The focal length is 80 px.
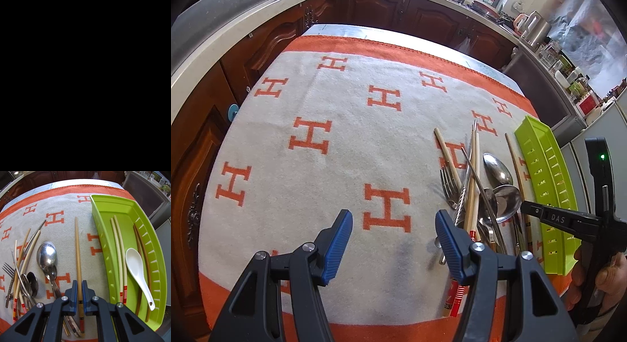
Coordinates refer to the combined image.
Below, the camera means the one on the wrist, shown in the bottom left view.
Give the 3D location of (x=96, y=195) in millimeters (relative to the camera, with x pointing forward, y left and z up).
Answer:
(129, -26, 126)

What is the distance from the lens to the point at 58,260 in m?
0.14

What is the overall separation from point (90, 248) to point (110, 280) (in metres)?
0.07

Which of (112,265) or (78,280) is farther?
(78,280)

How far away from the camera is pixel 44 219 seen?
162 millimetres

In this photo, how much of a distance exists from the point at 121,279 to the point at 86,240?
94mm

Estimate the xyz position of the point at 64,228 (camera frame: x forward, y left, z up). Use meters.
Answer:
(0.155, 0.042, 0.059)

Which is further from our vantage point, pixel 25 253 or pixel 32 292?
pixel 25 253

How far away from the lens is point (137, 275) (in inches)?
4.85

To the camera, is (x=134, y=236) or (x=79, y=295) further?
(x=134, y=236)

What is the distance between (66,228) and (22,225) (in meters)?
0.14

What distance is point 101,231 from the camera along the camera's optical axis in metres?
0.13

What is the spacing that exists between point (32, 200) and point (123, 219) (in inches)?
11.95

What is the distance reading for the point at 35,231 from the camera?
0.15 m

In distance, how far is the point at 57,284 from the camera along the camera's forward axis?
0.12 m

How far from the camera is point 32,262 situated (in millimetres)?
133

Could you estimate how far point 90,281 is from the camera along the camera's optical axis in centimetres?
12.8
